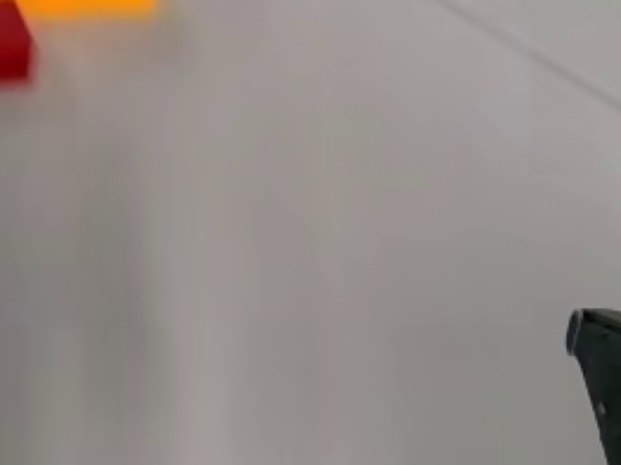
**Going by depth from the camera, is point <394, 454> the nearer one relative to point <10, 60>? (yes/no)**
yes

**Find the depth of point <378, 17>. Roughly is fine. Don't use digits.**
thirty-seven centimetres

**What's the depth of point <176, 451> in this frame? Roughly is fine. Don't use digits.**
twenty-one centimetres

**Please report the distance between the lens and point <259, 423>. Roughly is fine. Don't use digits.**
twenty-two centimetres

